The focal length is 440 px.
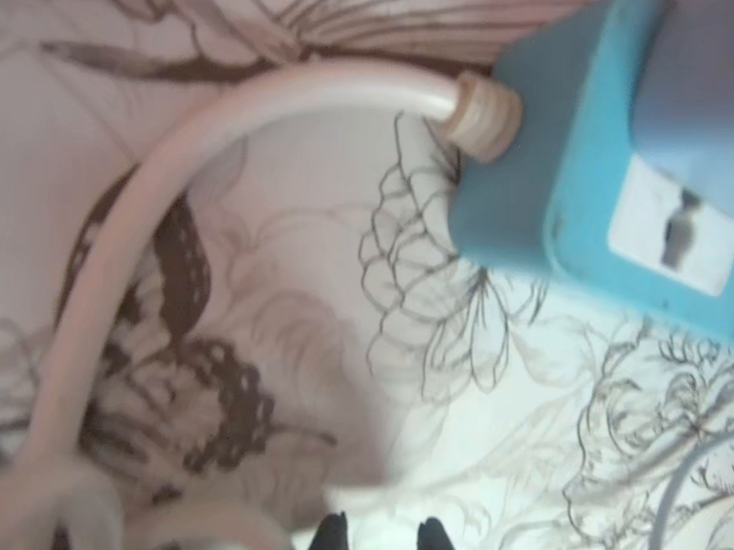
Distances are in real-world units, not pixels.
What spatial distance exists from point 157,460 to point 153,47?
7.2cm

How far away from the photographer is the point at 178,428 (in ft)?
0.29

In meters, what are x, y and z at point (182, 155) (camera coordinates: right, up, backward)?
(-0.032, 0.019, -0.079)

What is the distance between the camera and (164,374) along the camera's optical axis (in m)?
0.09

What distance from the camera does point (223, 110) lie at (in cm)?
8.1

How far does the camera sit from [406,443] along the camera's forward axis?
103 millimetres

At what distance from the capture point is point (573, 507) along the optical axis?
0.12 metres

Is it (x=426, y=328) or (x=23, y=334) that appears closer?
(x=23, y=334)

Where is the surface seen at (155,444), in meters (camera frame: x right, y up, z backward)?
(-0.041, -0.031, -0.086)

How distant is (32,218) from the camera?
0.250 ft

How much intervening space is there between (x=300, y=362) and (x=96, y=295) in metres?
0.04

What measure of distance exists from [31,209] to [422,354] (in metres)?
0.08

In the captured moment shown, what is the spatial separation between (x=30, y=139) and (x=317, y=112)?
48mm

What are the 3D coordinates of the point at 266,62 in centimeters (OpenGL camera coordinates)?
(-1.9, 3.7, -8.4)

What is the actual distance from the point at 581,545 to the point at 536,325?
0.07 meters

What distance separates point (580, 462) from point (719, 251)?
67 mm

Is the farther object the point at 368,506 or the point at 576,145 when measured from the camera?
the point at 368,506

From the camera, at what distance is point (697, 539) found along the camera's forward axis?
0.14 m

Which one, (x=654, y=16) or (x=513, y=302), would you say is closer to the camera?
(x=654, y=16)

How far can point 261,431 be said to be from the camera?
92 mm

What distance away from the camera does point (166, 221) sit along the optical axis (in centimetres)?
8.2
